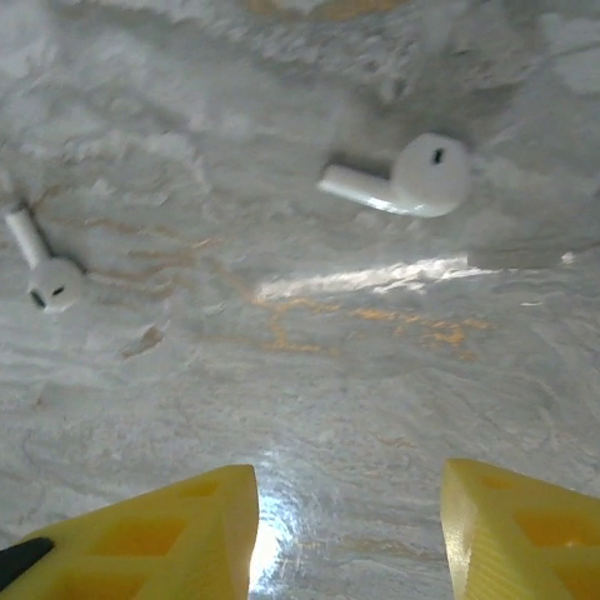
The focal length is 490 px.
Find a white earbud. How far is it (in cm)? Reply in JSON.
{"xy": [430, 181], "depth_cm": 10.0}
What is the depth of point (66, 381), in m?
0.19
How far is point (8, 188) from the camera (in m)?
0.14
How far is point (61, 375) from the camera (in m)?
0.19
